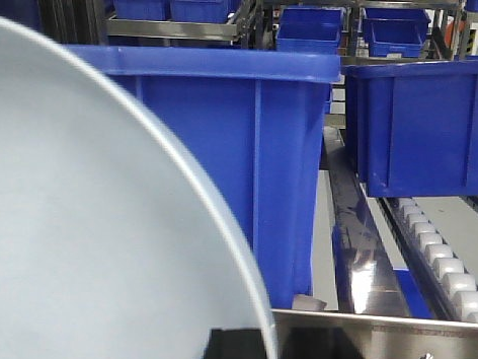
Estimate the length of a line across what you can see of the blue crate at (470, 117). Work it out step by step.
Physical size ≈ 17.5 cm
Edges: (470, 61), (472, 194)
Apparent size = √((472 - 470)² + (194 - 61)²) = 133 px
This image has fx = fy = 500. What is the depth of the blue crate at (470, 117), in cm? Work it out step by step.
Depth = focal length · physical size / apparent size = 500 · 17.5 / 133 = 65.8 cm
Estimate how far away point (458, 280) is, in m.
0.434
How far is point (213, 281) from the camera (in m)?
0.127
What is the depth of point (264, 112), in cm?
28.1
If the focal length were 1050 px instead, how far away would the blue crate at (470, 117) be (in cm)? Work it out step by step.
Depth = focal length · physical size / apparent size = 1050 · 17.5 / 133 = 138.2 cm
